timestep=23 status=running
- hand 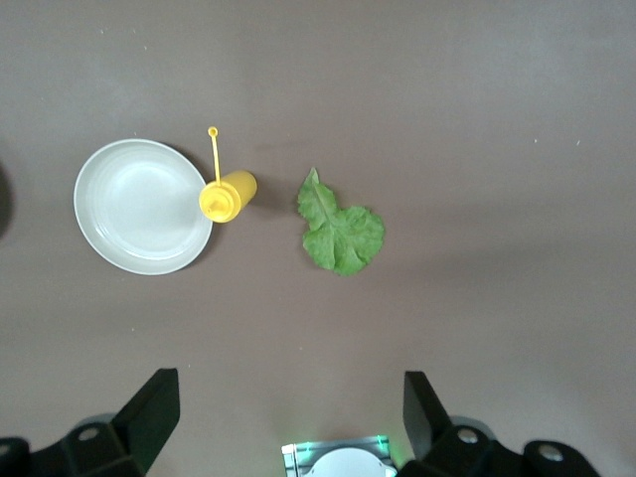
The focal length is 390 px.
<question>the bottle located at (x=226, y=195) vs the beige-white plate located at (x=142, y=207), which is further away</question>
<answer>beige-white plate</answer>
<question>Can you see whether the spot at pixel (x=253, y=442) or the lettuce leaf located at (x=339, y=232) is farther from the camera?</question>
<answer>spot at pixel (x=253, y=442)</answer>
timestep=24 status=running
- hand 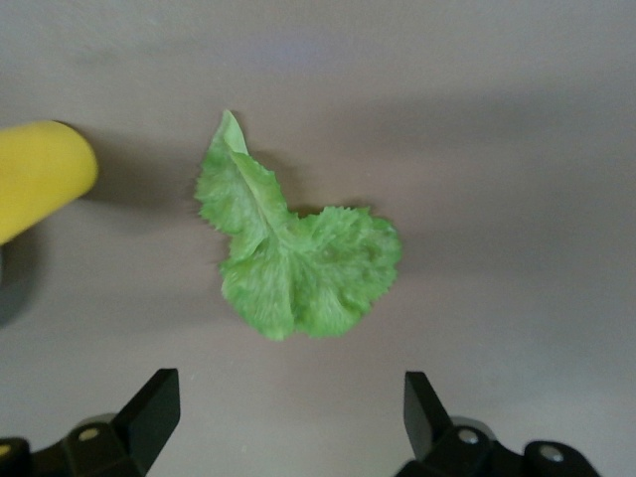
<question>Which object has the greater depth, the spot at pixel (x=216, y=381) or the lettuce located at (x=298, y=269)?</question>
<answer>spot at pixel (x=216, y=381)</answer>
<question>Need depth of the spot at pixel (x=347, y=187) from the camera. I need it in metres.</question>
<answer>0.249</answer>
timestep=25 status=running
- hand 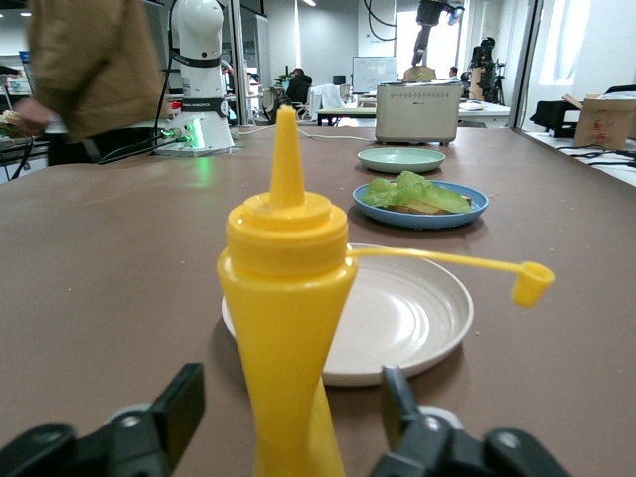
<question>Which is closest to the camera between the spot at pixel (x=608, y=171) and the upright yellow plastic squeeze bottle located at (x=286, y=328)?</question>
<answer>upright yellow plastic squeeze bottle located at (x=286, y=328)</answer>
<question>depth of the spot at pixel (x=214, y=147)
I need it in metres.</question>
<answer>1.097</answer>
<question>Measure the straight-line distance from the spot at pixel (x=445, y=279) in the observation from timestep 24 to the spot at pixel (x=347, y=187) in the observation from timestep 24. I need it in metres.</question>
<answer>0.103</answer>
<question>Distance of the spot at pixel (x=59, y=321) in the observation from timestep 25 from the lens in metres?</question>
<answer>0.322</answer>
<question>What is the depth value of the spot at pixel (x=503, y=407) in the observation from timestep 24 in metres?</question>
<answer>0.344</answer>
